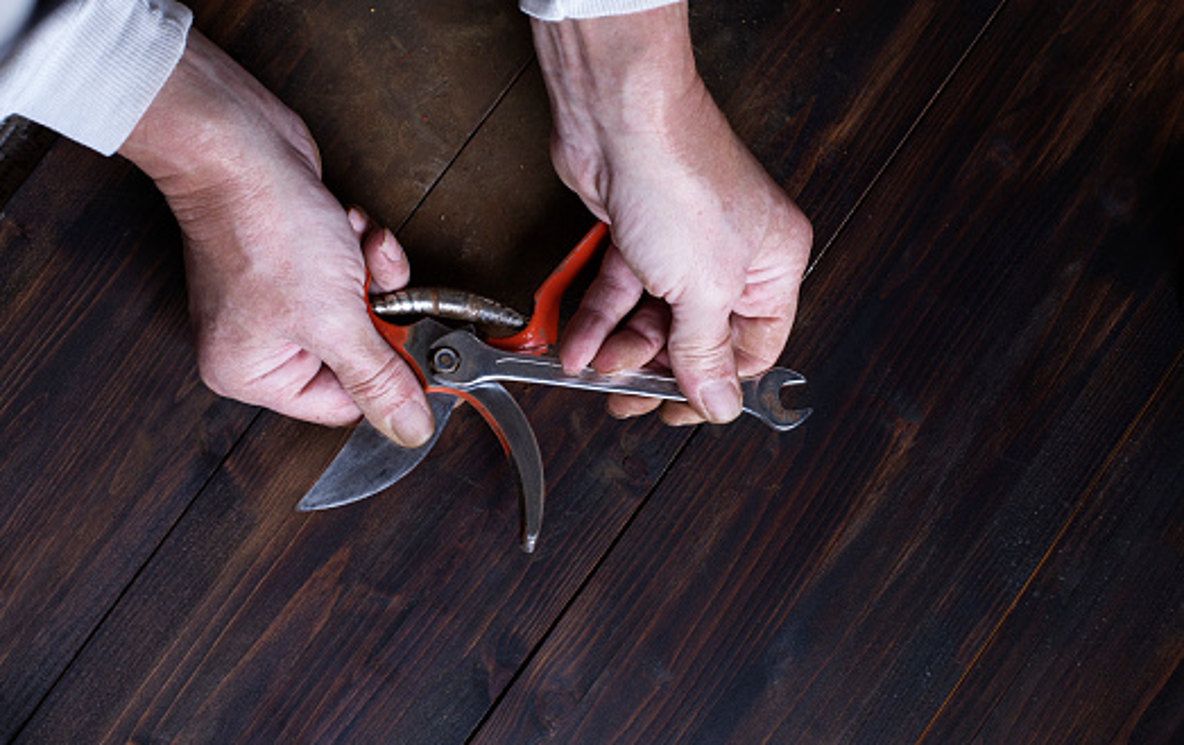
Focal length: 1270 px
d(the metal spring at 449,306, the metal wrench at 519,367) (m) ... 0.034
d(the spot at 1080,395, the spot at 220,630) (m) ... 0.350
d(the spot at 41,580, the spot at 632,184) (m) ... 0.272
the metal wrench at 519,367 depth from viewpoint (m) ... 0.466
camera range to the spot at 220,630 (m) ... 0.492
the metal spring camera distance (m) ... 0.467
